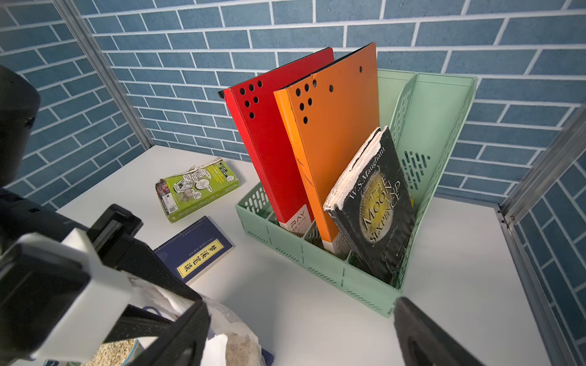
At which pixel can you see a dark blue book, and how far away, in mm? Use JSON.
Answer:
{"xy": [196, 249], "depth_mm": 460}

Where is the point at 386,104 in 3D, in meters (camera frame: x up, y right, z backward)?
(0.153, 0.176, -0.398)

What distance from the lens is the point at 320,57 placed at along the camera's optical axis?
1.217ft

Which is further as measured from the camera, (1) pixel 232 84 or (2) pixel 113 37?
(2) pixel 113 37

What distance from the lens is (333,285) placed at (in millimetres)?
387

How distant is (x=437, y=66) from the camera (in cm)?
39.2

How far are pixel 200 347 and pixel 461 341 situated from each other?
40.5 centimetres

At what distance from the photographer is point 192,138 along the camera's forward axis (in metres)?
0.76

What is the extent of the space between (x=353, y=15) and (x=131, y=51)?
65.2cm

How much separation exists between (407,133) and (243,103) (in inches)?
12.77

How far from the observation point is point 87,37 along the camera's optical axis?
24.27 inches

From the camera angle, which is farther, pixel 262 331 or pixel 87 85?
pixel 87 85

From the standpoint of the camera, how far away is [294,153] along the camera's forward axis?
0.869 ft

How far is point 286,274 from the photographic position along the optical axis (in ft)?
1.35

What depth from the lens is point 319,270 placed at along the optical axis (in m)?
0.38

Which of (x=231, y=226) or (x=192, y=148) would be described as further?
(x=192, y=148)

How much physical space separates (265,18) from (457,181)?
1.894 ft

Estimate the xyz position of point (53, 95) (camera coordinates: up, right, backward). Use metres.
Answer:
(0.249, -0.683, -0.579)
